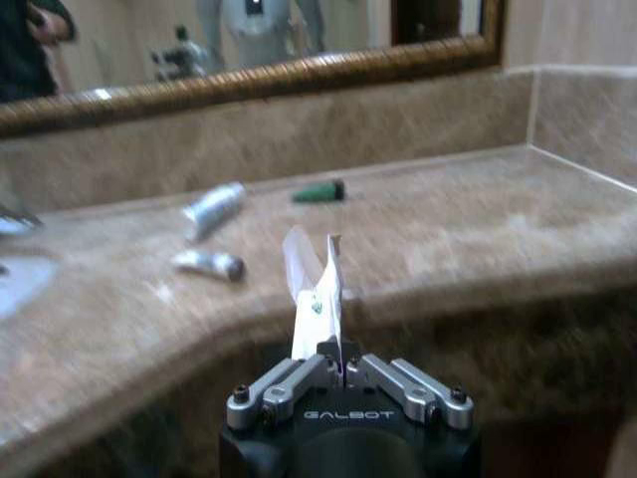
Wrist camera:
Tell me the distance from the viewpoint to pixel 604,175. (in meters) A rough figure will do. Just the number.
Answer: 0.53
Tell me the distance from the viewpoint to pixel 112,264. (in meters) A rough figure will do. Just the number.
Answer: 0.49
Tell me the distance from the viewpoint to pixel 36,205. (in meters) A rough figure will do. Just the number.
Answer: 0.69
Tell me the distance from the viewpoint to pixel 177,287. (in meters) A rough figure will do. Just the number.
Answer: 0.41
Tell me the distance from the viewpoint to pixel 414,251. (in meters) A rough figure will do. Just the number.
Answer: 0.43
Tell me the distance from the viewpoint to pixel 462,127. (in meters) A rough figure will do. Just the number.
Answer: 0.69
